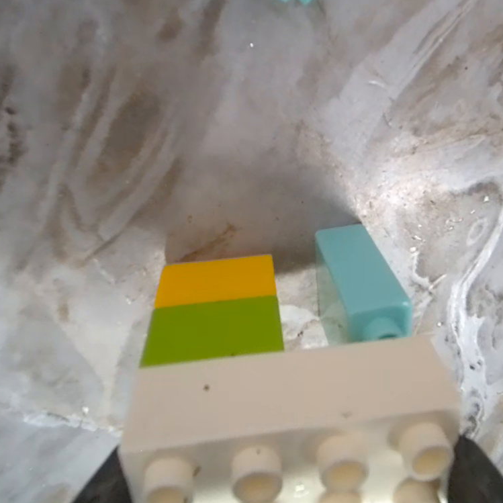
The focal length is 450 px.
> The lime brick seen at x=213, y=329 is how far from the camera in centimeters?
10.5
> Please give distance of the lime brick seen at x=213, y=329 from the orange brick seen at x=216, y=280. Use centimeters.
1.8
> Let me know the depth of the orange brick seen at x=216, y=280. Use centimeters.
12.0
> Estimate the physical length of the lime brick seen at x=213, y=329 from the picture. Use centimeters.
3.1
